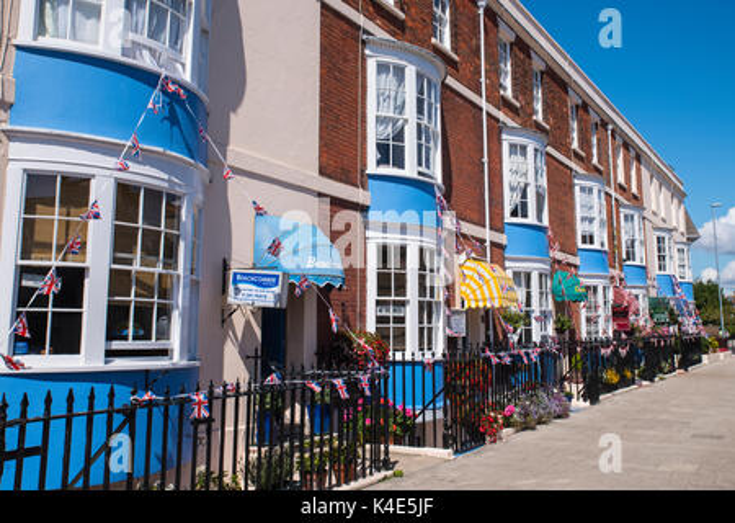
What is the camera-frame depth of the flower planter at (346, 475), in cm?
695.7
